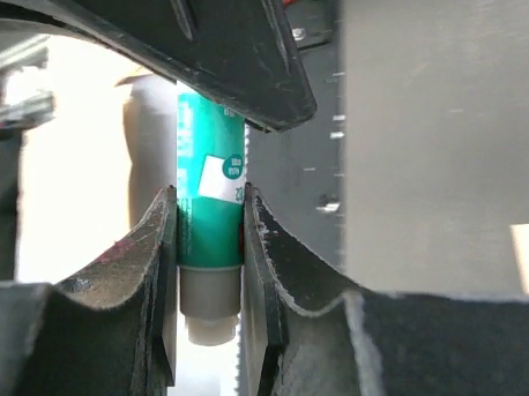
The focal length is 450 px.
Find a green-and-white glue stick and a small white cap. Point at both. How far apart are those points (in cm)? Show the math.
Green-and-white glue stick: at (210, 132), depth: about 12.7 cm
Small white cap: at (206, 333), depth: about 12.1 cm
Difference in the image plane: about 5.4 cm
Depth difference = 12.7 - 12.1 = 0.6 cm
Total distance = sqrt(difference in the image plane^2 + depth difference^2) = sqrt(5.4^2 + 0.6^2) = 5.4 cm
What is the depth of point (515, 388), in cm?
3.0
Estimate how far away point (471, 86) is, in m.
0.368
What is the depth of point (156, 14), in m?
0.116
